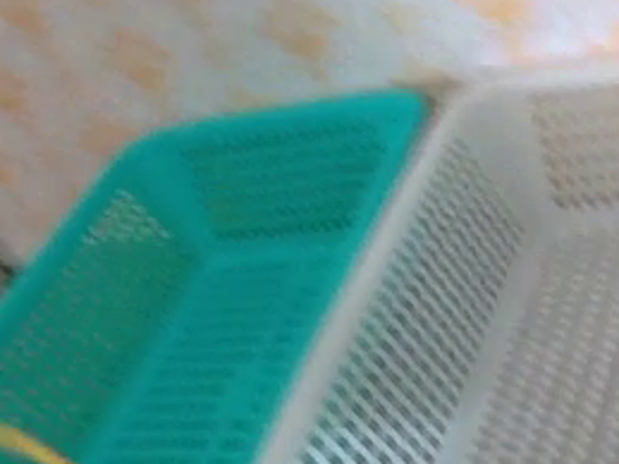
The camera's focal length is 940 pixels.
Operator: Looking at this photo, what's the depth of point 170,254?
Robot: It's about 29.5 inches away.
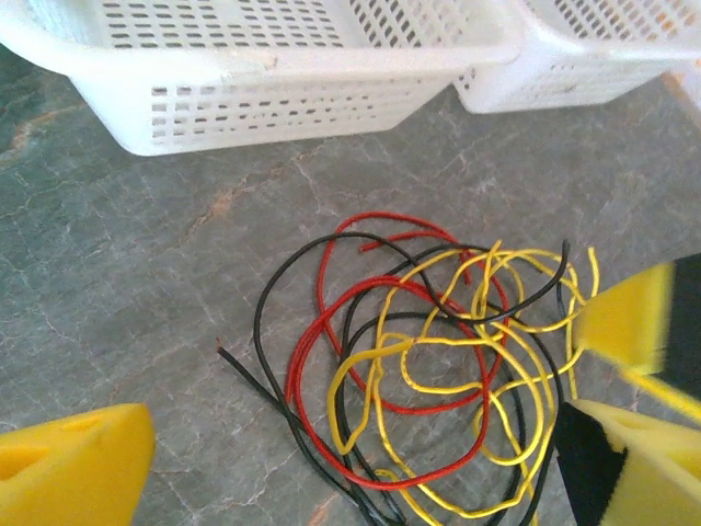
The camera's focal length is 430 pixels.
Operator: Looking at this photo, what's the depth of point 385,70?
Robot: It's about 7.8 inches away.
